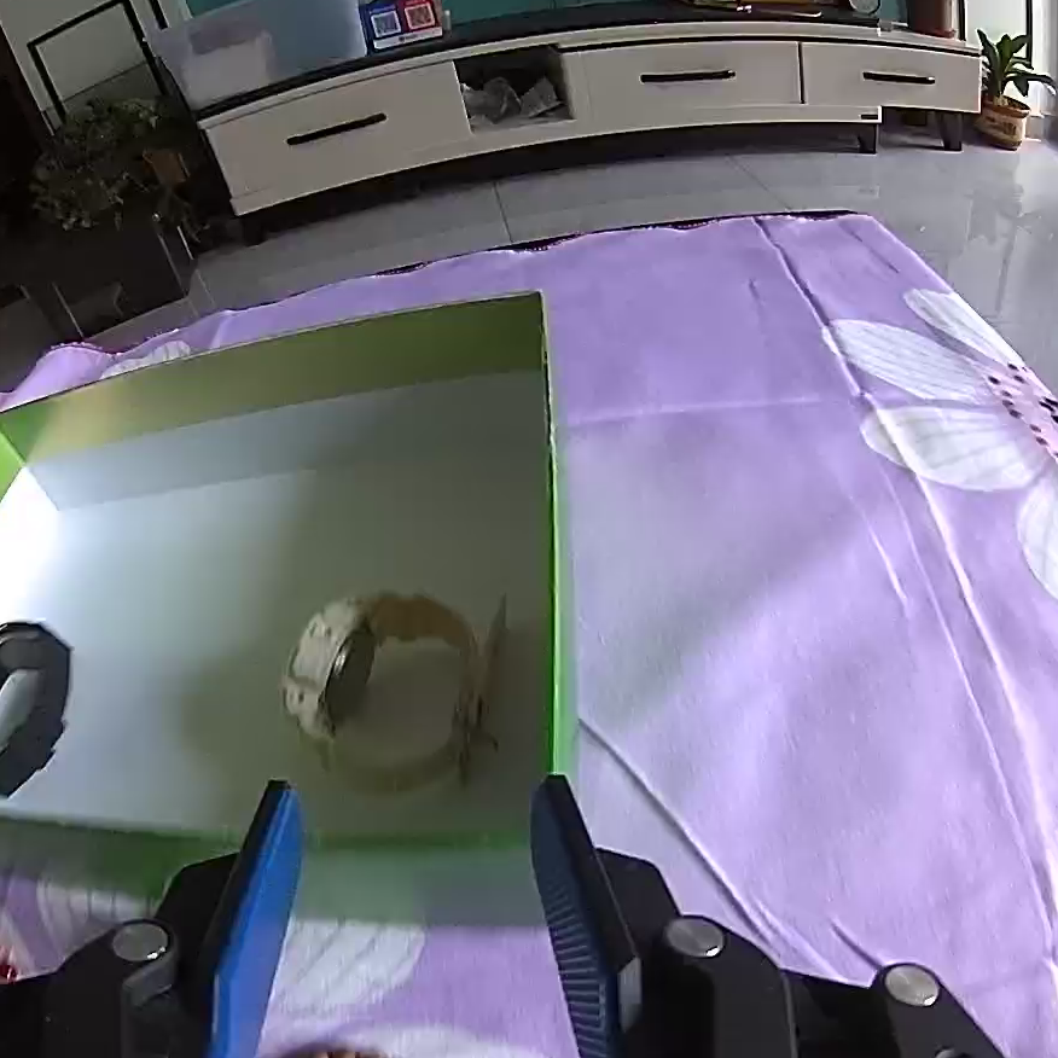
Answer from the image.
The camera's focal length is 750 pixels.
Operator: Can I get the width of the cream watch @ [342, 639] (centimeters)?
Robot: About 6.1 centimeters.
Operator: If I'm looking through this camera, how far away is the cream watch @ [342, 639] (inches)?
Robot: The cream watch @ [342, 639] sits about 8.7 inches away.
